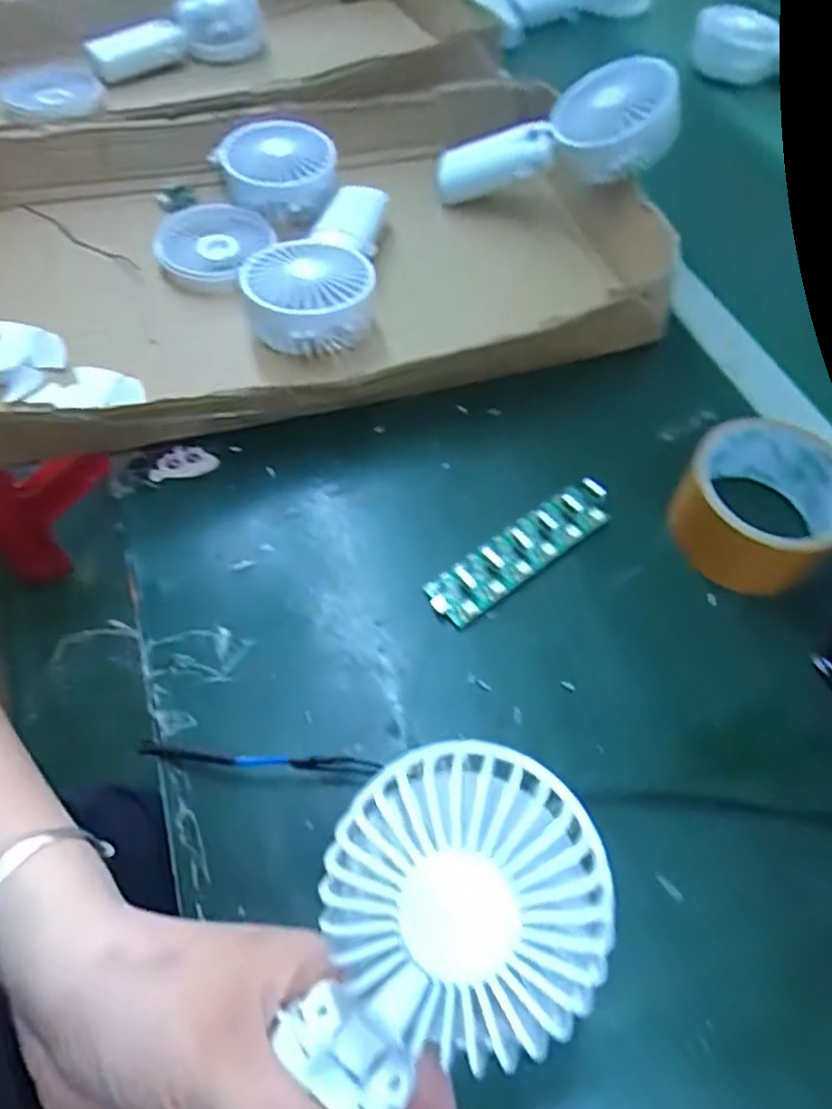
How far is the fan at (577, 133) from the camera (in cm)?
53.8
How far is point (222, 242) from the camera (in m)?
0.522
